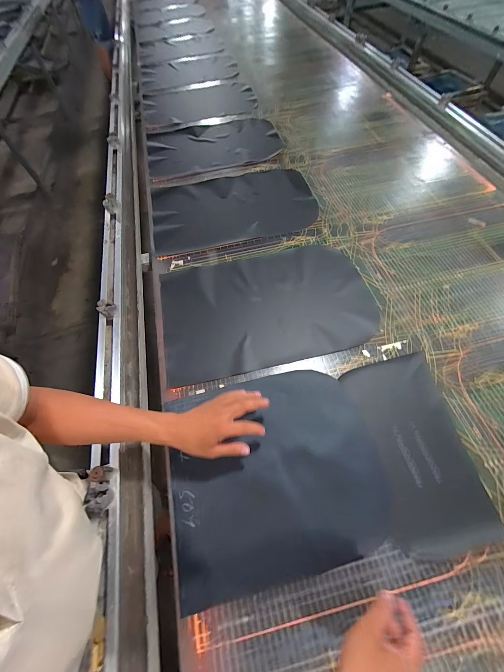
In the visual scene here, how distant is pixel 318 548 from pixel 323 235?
2.408 feet

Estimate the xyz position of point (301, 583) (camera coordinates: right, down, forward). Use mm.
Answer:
(76, 379, 406)

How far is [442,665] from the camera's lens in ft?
1.185

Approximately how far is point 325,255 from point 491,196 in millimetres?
607

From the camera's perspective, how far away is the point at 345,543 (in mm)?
434

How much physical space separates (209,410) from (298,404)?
0.188m

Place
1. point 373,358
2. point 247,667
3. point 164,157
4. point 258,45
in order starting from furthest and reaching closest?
point 258,45
point 164,157
point 373,358
point 247,667

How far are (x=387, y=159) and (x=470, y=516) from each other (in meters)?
1.105

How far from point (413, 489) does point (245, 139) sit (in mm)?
1244

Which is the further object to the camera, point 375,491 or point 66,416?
point 375,491

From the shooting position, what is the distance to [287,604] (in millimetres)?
395

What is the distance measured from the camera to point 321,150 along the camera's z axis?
1017 millimetres

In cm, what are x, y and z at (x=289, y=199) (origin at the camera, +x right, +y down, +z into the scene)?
(12.4, -45.1, 87.5)

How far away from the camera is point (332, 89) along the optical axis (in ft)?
4.394

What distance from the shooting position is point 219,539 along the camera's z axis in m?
0.444

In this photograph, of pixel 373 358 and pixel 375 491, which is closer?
pixel 375 491

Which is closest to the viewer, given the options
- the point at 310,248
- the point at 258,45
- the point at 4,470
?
the point at 4,470

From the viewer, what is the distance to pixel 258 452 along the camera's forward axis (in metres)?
0.507

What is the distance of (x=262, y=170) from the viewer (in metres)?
0.971

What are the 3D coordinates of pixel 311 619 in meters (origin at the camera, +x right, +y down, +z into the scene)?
(0.087, 0.413, 0.387)

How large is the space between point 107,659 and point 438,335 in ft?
2.586

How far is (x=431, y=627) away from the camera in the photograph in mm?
376
